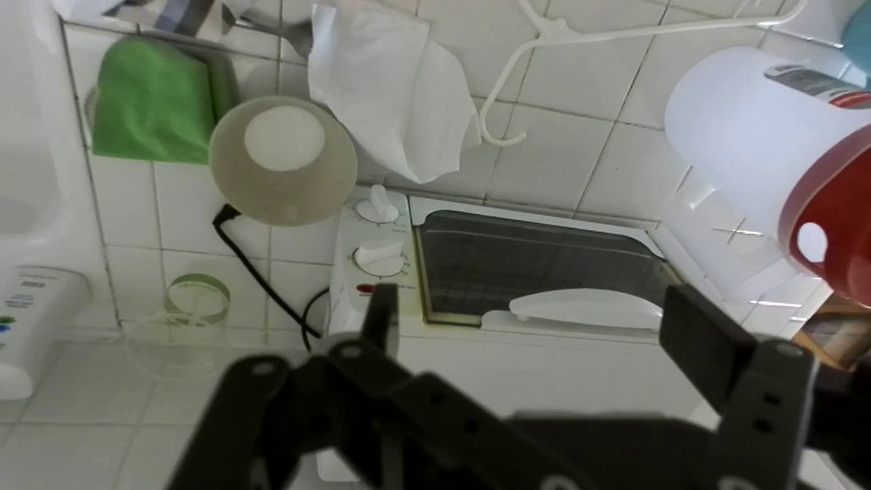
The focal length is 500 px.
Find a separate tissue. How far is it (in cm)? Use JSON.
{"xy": [385, 77], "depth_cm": 44.8}
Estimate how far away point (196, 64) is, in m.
0.410
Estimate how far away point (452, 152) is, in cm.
50.5
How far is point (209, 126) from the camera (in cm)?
43.4
